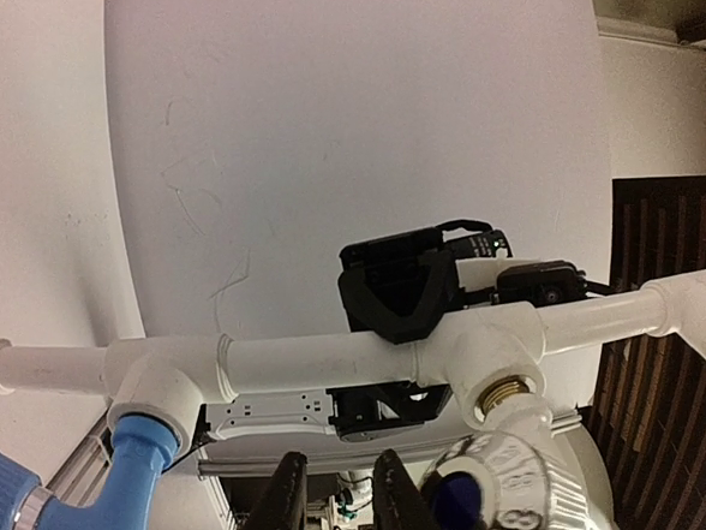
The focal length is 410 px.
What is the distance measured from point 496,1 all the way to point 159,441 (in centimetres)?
81.5

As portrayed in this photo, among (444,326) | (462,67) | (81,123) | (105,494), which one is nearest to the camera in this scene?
(105,494)

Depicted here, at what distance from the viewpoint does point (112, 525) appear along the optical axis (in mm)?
99

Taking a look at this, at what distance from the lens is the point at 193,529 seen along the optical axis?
2.333 ft

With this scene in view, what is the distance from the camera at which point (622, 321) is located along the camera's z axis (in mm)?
183

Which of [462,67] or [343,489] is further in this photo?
[343,489]

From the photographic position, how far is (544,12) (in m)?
0.63

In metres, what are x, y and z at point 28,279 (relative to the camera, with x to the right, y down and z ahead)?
(-0.401, 0.020, 0.395)

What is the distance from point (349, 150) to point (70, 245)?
477 millimetres

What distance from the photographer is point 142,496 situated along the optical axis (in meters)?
0.12

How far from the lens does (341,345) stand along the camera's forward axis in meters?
0.18

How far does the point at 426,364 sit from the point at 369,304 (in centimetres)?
4.1

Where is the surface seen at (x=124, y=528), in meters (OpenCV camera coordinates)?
(-0.075, 0.087, 0.101)

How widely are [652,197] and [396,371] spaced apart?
2.22m

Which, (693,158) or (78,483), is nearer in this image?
(78,483)

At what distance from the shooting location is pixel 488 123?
68.0 centimetres

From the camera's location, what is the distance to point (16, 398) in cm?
34.1

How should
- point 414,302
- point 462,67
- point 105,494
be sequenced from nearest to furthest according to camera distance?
point 105,494, point 414,302, point 462,67

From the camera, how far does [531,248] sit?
742 millimetres

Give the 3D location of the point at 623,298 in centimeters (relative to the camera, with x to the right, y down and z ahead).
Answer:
(14.6, 1.9, 18.8)

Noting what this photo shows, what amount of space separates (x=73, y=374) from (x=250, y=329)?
1.948 ft

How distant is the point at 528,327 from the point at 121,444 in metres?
0.18
